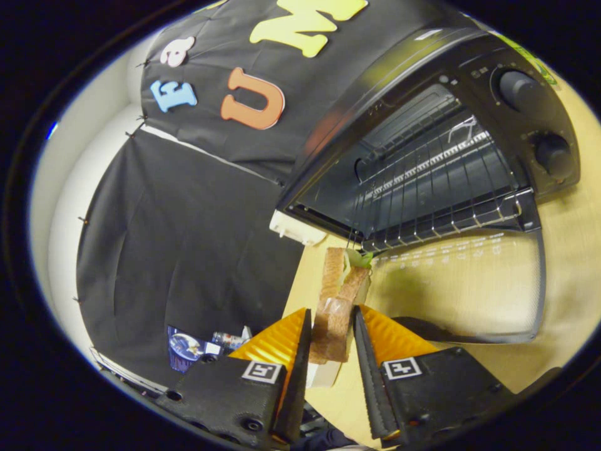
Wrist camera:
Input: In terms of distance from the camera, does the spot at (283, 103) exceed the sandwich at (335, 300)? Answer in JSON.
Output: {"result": true}
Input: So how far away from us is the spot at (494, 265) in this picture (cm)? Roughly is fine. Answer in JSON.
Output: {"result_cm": 13}
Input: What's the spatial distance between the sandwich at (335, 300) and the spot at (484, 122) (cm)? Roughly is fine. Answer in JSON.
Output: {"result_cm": 17}
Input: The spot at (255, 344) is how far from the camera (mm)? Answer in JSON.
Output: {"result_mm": 91}
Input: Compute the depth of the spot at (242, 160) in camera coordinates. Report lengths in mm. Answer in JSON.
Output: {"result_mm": 1006}
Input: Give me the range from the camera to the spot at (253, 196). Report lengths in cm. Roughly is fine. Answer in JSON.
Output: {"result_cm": 107}
